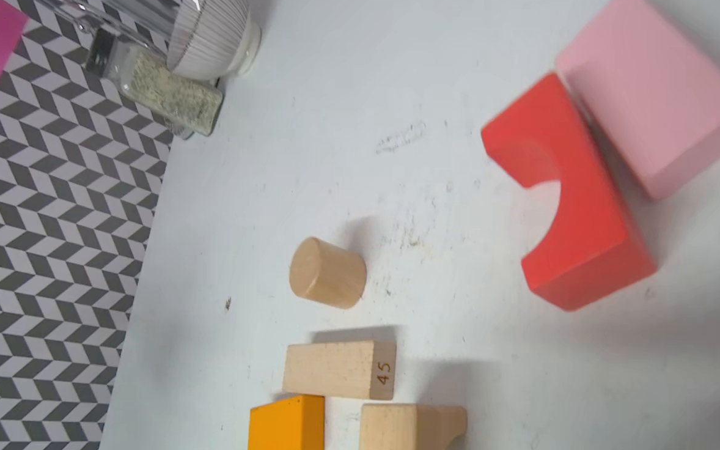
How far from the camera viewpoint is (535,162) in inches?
5.44

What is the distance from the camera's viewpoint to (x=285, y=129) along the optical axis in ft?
1.14

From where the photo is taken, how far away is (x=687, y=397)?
0.09 metres

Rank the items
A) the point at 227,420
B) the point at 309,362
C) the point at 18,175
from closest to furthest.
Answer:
the point at 309,362, the point at 227,420, the point at 18,175

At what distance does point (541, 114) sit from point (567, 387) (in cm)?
8.0

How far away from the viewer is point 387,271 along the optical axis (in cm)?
20.0

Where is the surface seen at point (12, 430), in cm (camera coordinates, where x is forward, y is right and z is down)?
(57.9, -46.2, 26.3)

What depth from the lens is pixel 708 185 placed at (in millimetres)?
107

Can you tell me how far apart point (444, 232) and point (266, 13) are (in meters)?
0.38

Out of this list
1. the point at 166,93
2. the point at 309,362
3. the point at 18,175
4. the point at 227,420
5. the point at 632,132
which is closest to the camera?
the point at 632,132

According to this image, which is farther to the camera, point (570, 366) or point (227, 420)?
point (227, 420)

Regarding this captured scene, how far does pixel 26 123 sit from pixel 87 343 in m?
0.29

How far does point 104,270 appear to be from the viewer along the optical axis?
0.66 m

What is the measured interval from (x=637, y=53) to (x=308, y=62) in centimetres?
26.5

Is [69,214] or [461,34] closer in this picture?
[461,34]

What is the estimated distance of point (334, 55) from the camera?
319 mm

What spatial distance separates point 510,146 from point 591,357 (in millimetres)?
68

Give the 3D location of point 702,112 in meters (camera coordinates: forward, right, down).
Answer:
(0.104, 0.091, -0.028)

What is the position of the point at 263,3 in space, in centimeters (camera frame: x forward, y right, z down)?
(49.5, -9.5, -21.2)

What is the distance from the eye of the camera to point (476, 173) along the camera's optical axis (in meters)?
0.18

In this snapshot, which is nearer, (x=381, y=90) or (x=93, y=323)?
(x=381, y=90)

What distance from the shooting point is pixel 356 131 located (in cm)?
26.3

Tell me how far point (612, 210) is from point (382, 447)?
10.0cm
